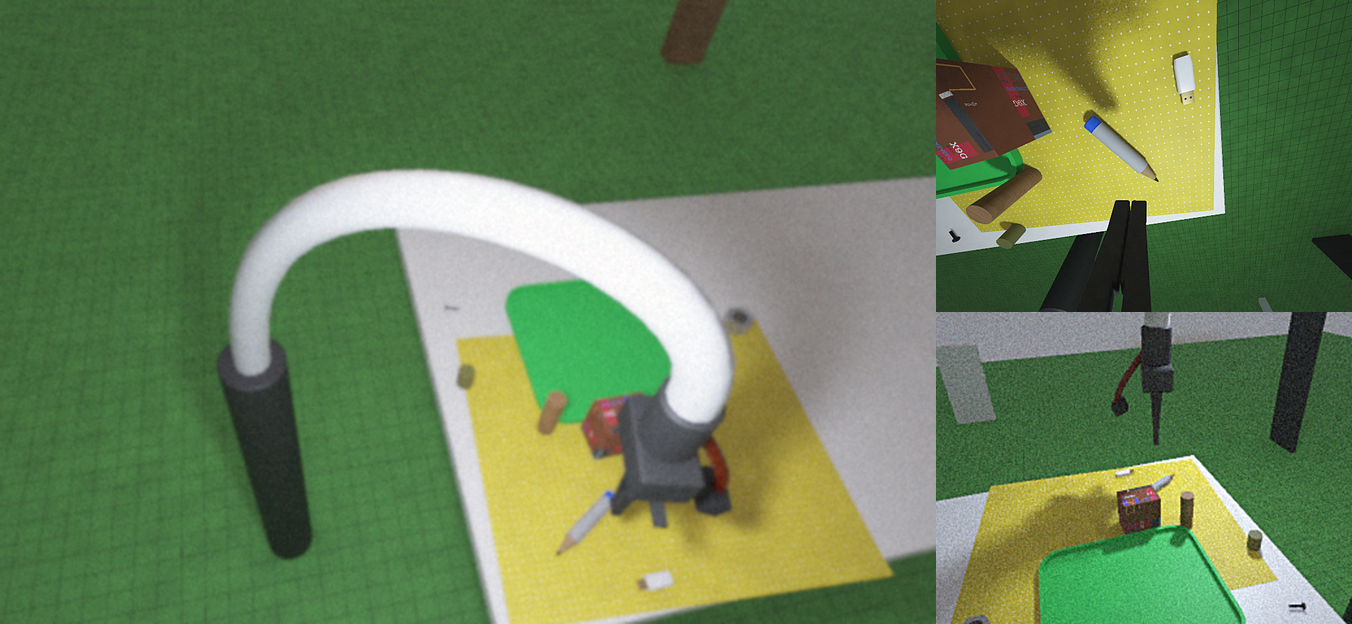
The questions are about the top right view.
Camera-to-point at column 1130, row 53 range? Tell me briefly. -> Close to 14.4 cm.
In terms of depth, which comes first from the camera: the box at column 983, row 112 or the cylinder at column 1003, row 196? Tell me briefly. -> The closer one is the box.
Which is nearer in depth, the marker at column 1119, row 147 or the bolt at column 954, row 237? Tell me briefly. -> The marker is closest.
